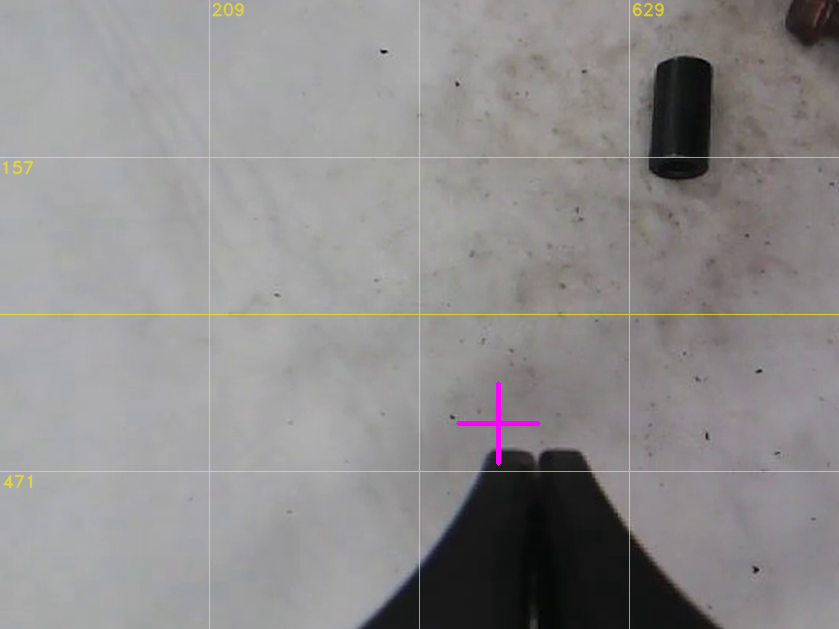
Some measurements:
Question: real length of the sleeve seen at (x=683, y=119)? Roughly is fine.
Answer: Approximately 4 centimeters.

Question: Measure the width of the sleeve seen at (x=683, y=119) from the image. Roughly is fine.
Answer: Approximately 2 centimeters.

